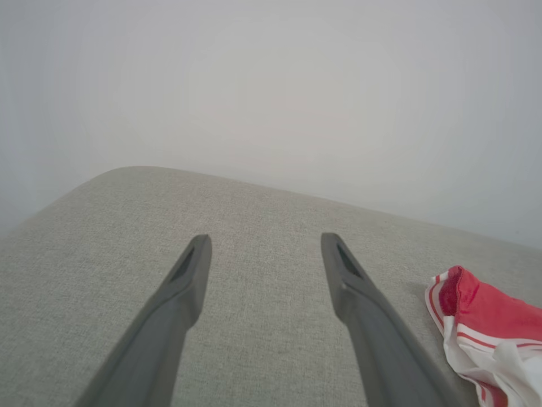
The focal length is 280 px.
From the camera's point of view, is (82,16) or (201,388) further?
(82,16)

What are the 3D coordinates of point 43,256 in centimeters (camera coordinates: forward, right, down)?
(26.0, -21.7, 5.1)

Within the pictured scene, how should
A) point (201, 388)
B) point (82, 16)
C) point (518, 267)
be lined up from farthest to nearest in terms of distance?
point (82, 16) > point (518, 267) > point (201, 388)

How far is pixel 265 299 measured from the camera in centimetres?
25.0

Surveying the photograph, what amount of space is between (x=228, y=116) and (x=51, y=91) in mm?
387

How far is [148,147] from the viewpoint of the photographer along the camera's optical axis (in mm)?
620

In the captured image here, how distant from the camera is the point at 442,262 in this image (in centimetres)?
32.5

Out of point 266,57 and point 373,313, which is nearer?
point 373,313

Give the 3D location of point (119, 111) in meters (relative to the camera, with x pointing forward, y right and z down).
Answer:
(0.583, -0.323, -0.197)

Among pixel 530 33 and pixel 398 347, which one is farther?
pixel 530 33

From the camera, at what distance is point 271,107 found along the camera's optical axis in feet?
1.830

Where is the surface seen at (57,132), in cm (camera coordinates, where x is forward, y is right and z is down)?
(61.4, -48.5, -16.1)

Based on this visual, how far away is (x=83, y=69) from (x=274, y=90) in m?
0.391

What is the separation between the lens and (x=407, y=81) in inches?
20.35

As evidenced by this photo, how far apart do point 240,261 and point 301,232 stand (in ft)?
0.300

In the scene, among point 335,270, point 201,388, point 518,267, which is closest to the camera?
point 335,270

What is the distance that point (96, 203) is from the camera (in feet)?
1.145

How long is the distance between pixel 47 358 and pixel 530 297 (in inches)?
17.67

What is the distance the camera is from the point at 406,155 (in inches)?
23.31

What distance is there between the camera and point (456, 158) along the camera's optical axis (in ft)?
1.933

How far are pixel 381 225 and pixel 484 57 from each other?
0.394 metres

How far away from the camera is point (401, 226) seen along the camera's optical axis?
0.380 metres
